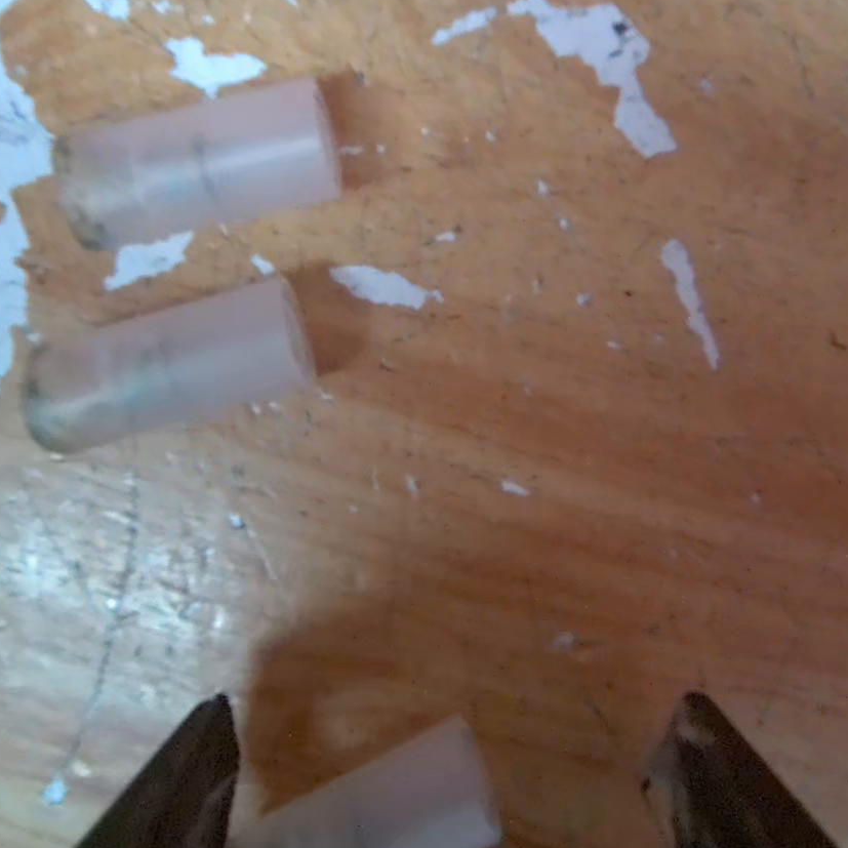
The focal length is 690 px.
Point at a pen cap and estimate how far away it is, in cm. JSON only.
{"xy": [234, 159], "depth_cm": 9.0}
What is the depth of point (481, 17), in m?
0.105
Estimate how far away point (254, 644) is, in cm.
10.3
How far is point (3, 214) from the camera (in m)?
0.105
